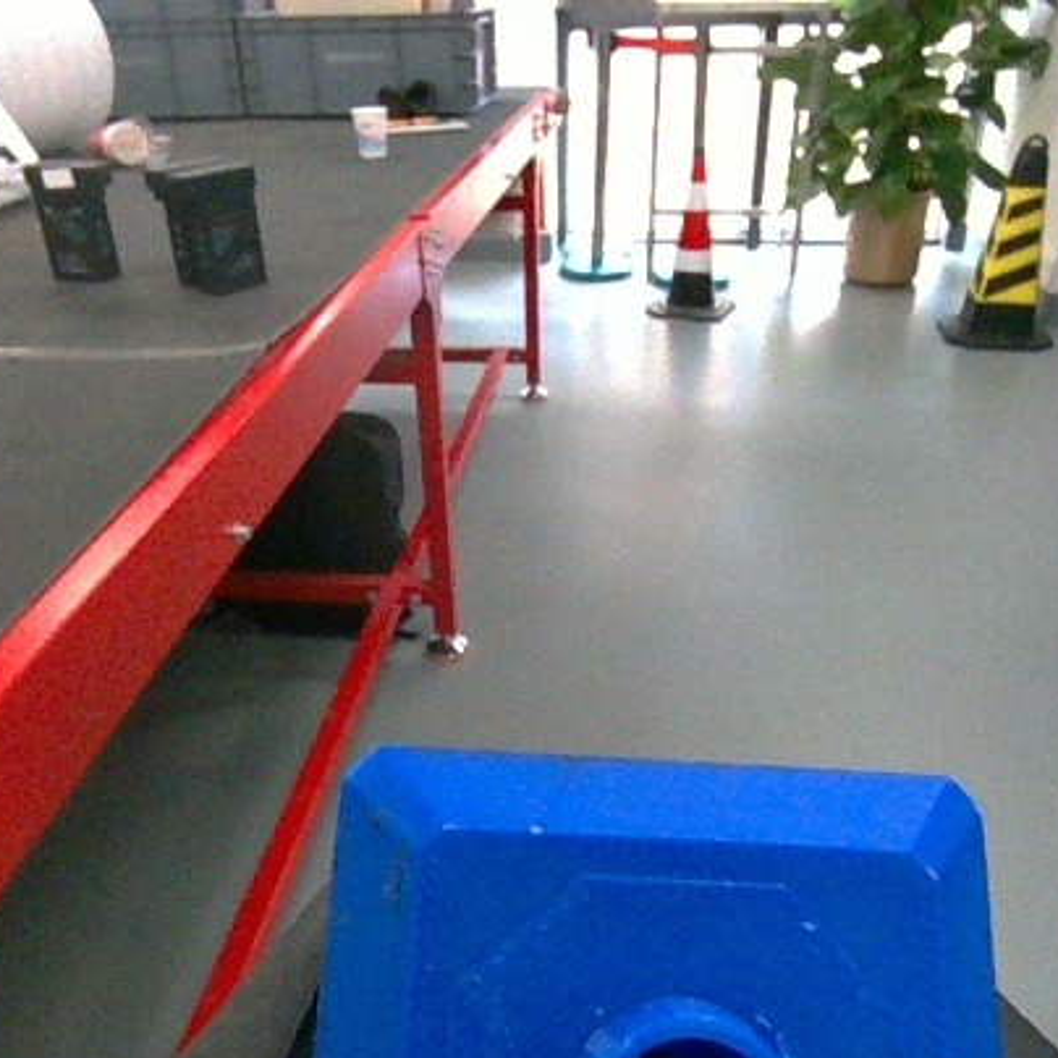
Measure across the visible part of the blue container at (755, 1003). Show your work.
Actual span ≈ 4.3 cm
Edge pixels: (323, 1003), (993, 1003)
Apparent span = 993 - 323 = 670 px
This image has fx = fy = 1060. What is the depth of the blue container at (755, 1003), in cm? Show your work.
Depth = focal length × actual span / apparent span = 1060 × 4.3 / 670 = 6.8 cm
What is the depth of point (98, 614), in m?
0.674
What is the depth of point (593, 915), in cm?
6.5
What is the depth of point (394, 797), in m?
0.068
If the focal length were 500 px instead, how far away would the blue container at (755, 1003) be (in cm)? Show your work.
Depth = focal length × actual span / apparent span = 500 × 4.3 / 670 = 3.2 cm
